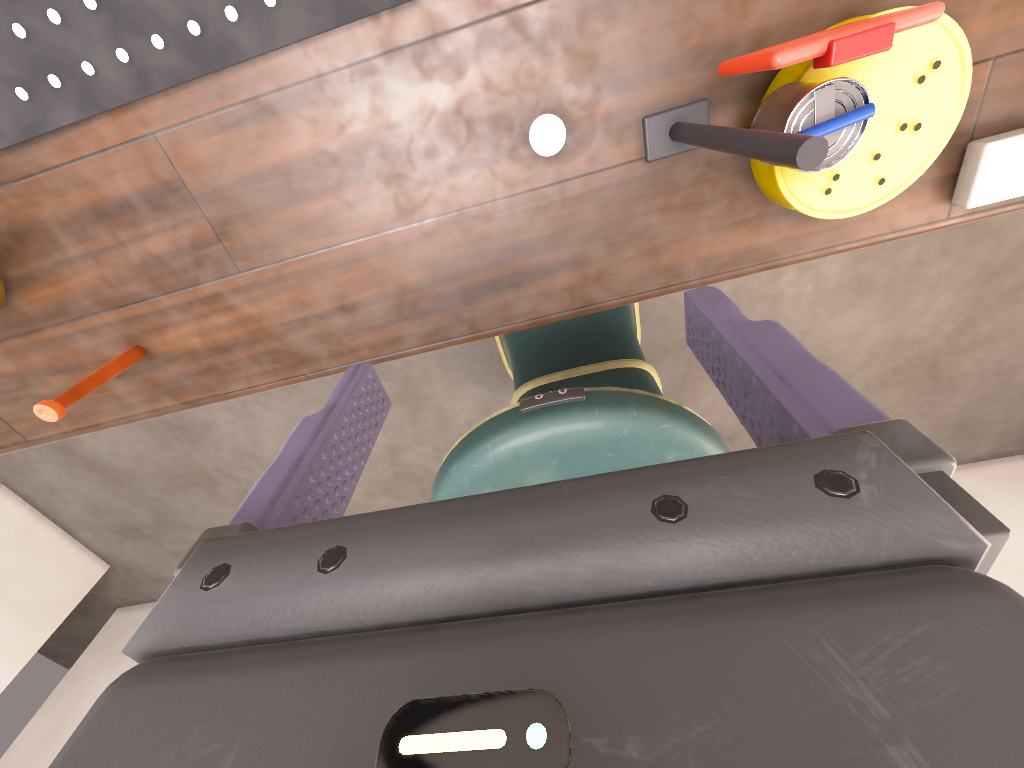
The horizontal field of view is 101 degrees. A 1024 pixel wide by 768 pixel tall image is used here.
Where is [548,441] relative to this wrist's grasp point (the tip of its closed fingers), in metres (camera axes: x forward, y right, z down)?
(0.217, 0.027, 0.061)

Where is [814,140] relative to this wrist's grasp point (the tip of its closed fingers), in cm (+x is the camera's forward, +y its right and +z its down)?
(6.4, 15.0, -11.3)

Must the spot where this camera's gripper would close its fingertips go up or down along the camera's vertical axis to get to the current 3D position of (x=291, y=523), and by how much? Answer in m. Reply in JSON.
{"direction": "down", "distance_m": 0.044}

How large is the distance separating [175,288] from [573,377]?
57.7 centimetres

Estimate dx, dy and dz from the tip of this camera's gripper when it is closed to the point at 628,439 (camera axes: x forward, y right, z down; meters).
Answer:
(0.215, 0.096, 0.059)

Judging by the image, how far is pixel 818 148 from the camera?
8.61 inches

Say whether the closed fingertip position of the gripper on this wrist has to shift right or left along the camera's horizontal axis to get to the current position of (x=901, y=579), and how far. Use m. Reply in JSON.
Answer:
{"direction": "right", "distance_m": 0.035}

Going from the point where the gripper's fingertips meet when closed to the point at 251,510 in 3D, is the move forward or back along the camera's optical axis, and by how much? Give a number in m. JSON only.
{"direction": "back", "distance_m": 0.052}

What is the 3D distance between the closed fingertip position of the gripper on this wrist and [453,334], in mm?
380

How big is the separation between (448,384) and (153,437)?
1136 mm

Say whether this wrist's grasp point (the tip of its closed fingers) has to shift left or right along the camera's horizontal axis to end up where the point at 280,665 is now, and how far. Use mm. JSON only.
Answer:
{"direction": "left", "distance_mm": 33}

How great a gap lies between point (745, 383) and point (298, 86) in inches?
18.20

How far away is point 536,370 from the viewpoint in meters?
0.816

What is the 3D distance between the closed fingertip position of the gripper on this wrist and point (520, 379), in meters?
0.677

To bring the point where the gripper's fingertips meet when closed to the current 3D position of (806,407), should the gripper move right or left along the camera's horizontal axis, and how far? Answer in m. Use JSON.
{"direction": "right", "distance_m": 0.053}

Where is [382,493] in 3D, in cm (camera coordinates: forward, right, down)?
(174.1, -53.2, 44.9)

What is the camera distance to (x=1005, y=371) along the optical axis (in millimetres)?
1428

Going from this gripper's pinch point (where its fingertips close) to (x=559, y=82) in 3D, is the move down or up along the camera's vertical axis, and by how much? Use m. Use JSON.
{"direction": "up", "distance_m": 0.261}

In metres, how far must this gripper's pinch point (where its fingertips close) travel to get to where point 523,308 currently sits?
0.359

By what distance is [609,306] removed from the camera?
0.503m
